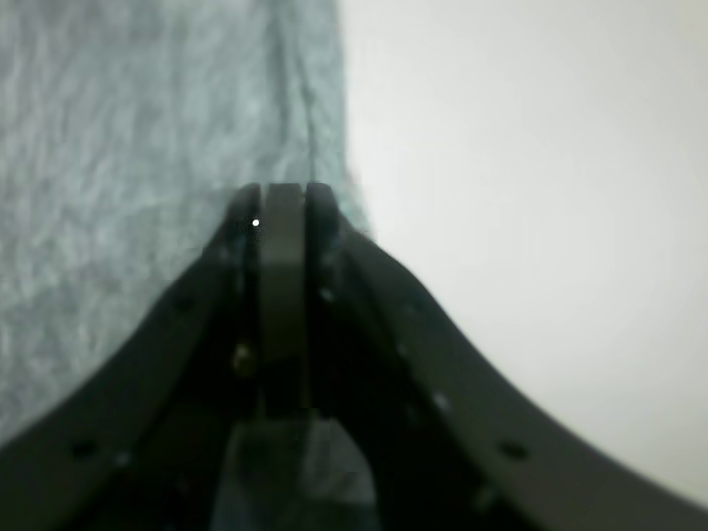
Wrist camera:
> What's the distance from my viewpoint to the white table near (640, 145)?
Approximately 126 mm
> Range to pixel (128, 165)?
Approximately 113 mm
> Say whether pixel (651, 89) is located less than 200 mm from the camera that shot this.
Yes
